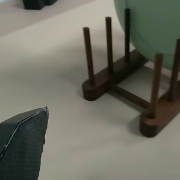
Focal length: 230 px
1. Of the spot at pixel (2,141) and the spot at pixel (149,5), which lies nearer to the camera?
The spot at pixel (2,141).
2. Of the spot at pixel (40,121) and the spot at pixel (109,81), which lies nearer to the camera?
The spot at pixel (40,121).
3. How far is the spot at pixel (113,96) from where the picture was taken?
30.2 cm.
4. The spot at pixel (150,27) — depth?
29.3 cm.
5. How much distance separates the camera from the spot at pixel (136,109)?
27.9 cm.
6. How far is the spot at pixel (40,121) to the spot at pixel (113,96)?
21.4 cm.
